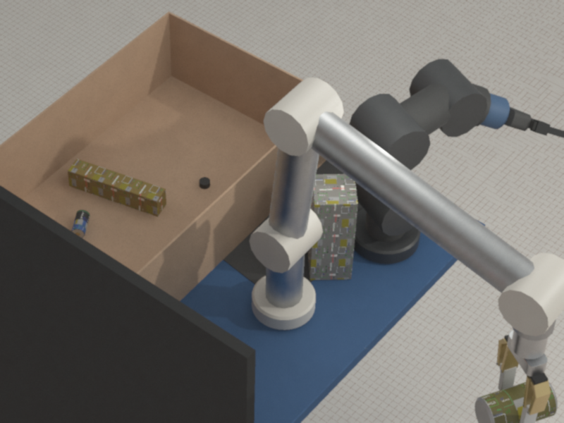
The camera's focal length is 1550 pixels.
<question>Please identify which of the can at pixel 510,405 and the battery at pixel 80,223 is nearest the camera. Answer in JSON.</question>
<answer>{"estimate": "can"}</answer>
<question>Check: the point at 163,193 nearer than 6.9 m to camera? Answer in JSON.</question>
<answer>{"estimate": true}</answer>
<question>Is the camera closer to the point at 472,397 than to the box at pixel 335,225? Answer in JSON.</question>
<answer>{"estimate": false}</answer>
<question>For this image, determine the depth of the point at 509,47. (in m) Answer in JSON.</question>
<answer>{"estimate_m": 4.48}</answer>
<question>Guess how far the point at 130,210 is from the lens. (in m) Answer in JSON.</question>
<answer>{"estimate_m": 2.94}</answer>
